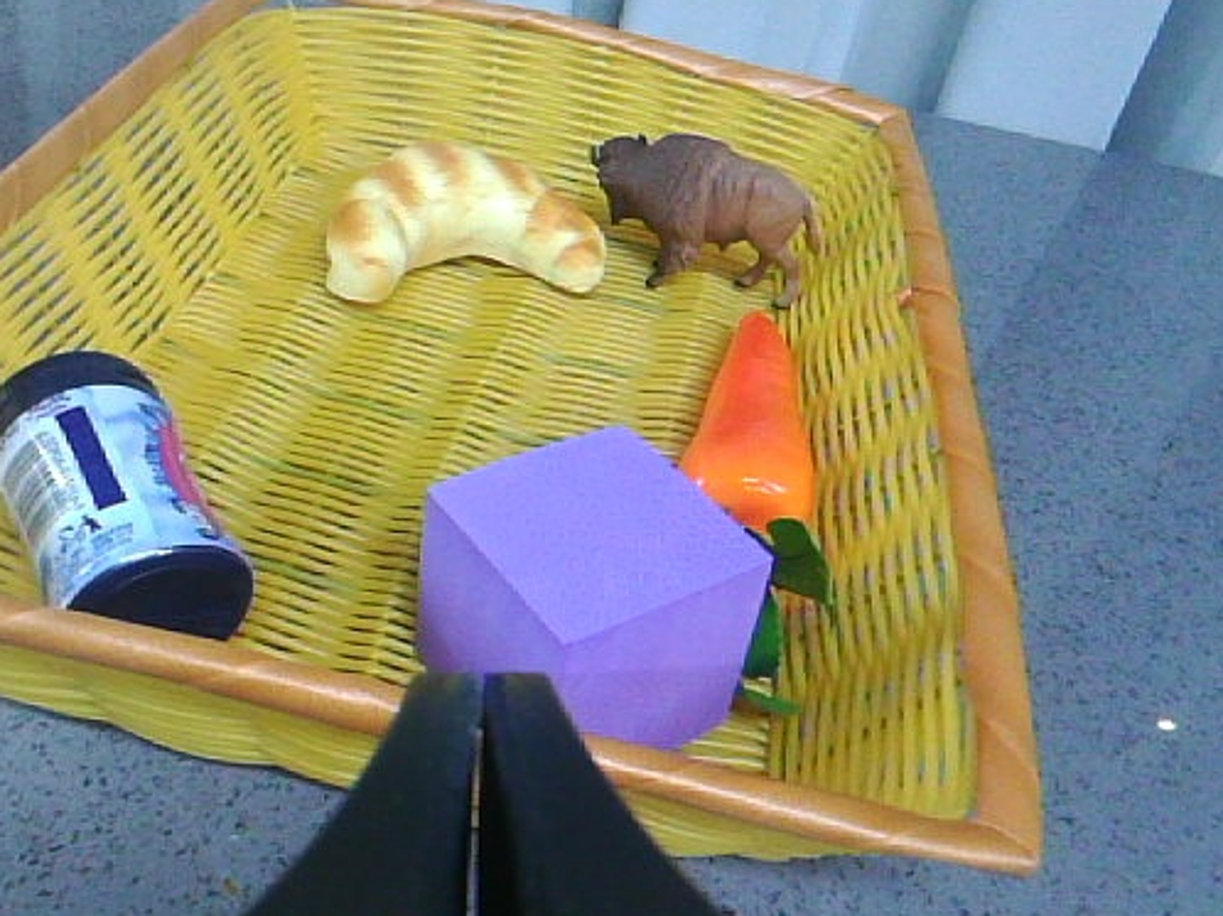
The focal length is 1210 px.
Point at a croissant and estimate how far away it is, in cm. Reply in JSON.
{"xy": [440, 202], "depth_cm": 45.3}
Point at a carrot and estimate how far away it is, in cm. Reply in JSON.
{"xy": [750, 458], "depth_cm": 34.6}
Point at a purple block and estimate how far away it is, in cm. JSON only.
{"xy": [580, 563], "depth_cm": 27.6}
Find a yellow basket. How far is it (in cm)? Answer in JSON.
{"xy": [151, 236], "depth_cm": 41.2}
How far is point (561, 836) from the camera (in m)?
0.08
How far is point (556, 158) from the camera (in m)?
0.53
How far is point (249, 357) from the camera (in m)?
0.42
